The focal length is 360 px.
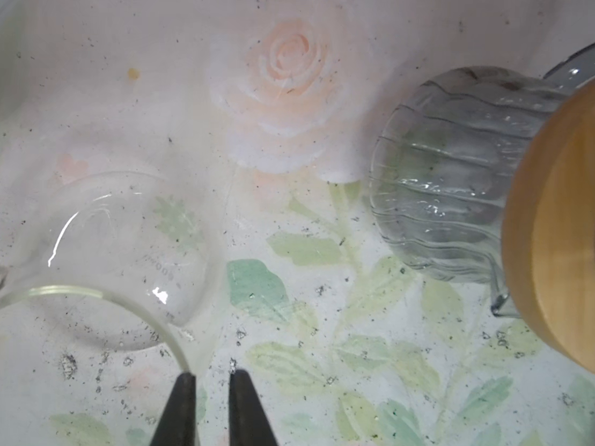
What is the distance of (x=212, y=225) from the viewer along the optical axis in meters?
0.21

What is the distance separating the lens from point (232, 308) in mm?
223

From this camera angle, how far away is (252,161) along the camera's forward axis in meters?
0.21

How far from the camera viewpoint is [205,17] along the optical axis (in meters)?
0.18

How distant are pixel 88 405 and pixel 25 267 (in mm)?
89

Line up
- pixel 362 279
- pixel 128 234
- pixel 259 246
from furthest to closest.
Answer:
pixel 362 279 > pixel 259 246 > pixel 128 234

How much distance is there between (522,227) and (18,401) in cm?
26.6

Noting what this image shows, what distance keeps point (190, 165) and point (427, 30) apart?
6.02 inches

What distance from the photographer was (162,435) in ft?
0.24

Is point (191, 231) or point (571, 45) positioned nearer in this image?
point (191, 231)

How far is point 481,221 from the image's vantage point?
17.0 cm

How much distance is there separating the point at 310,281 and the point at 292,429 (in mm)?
96

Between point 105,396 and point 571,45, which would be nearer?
point 105,396

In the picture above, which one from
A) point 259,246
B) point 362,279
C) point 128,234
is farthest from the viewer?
point 362,279

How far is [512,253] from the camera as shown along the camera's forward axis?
0.444 ft

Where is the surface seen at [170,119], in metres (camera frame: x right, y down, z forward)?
(-0.071, -0.054, 0.188)

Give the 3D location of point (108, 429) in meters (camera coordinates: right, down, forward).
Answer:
(-0.117, 0.120, 0.214)

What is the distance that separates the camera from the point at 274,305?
0.757 feet

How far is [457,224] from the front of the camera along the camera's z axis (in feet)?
0.59

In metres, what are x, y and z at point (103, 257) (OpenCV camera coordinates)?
(-0.114, 0.019, 0.195)

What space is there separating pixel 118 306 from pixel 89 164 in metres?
0.08

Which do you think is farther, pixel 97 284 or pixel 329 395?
pixel 329 395

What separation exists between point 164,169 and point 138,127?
0.085ft
